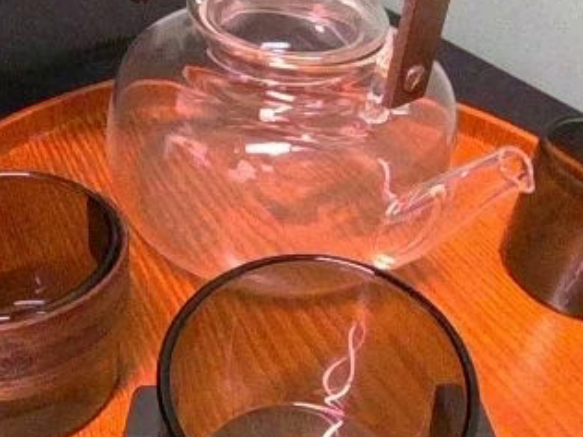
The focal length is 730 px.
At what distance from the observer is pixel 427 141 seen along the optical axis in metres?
0.263

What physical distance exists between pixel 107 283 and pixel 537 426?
155 mm

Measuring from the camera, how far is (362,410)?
0.663 feet

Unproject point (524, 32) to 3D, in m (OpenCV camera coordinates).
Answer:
(0.154, -0.124, 0.478)

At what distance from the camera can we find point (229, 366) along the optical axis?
191 mm

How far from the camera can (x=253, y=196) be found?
253 millimetres

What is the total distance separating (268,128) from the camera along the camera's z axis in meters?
0.249

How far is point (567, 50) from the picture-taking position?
458mm

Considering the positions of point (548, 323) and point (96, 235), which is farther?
point (548, 323)

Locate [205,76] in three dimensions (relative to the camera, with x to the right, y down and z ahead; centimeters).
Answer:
(-3.1, -5.1, 25.8)

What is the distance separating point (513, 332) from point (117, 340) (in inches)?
6.10

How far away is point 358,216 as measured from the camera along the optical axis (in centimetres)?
25.8

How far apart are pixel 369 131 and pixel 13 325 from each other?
132mm

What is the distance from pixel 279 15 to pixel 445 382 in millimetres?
147

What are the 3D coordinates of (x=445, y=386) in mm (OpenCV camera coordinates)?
(37, 40, 177)

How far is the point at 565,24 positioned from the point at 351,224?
10.86 inches

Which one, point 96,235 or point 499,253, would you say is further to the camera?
point 499,253

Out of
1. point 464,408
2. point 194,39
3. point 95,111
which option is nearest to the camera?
point 464,408

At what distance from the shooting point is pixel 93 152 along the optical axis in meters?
0.350

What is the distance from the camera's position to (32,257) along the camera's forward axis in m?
0.252

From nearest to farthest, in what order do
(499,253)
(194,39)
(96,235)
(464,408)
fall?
1. (464,408)
2. (96,235)
3. (194,39)
4. (499,253)

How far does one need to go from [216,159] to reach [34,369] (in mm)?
94
